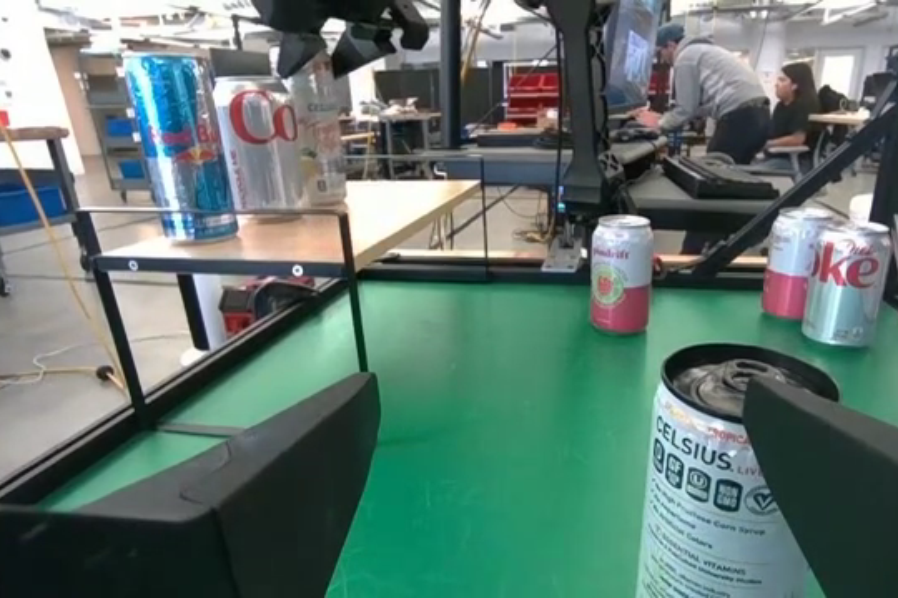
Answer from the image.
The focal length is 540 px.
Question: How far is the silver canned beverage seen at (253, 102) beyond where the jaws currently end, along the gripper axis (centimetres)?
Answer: About 37.4 cm.

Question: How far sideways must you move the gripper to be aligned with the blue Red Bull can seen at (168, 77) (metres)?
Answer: 0.246 m to the left.

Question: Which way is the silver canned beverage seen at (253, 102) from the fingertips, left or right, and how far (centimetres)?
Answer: 22.7 cm to the left.

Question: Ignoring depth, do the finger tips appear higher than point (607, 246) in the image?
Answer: No.

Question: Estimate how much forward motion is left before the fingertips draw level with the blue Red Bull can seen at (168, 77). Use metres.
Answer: About 0.294 m.

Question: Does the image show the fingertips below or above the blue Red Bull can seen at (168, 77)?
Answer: Below.

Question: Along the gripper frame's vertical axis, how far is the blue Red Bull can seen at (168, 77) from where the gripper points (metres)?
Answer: 0.076 m up.

